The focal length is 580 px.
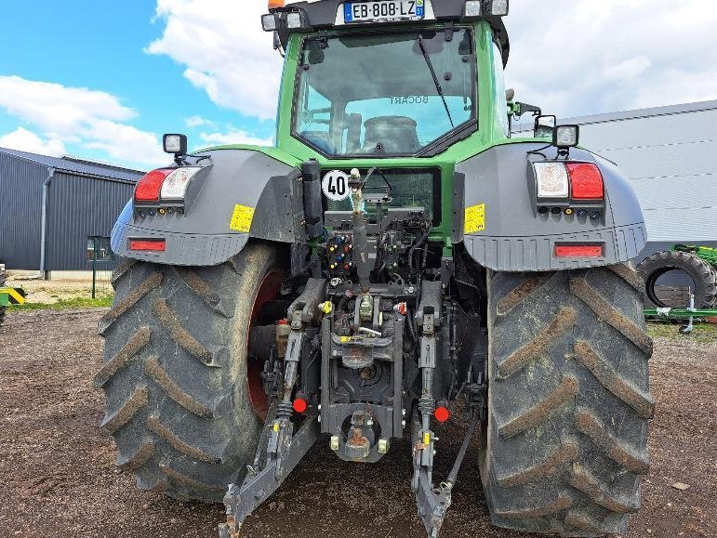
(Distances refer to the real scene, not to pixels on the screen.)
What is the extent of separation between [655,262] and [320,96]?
34.9 ft

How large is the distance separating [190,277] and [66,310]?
11.3 metres

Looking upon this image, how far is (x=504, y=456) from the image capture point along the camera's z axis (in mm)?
2273

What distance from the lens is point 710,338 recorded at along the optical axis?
10.0 meters

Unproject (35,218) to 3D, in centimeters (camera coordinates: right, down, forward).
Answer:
(-1349, -210, 2450)

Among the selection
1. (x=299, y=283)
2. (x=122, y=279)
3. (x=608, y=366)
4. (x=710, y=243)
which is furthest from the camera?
(x=710, y=243)

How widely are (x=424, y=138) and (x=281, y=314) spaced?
1.32 meters

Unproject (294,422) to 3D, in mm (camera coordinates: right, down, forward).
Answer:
(-309, 740, 2818)

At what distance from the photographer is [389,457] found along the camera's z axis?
3.65m

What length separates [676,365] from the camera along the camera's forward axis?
292 inches

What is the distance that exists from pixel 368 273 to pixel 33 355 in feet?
20.8

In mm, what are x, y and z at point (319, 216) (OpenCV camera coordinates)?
(-211, -282, 3153)

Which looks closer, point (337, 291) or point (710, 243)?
point (337, 291)

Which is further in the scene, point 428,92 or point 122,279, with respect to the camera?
point 428,92

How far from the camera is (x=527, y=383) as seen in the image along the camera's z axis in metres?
2.25

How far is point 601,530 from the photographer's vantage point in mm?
2341

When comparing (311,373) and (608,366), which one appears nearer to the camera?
(608,366)

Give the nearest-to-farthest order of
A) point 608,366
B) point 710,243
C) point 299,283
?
point 608,366 → point 299,283 → point 710,243

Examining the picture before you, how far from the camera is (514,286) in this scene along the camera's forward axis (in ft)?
7.58

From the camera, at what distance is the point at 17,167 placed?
2549cm

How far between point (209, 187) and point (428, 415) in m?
1.37

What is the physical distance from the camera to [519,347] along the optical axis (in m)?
2.26

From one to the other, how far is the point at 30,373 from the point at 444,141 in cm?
530
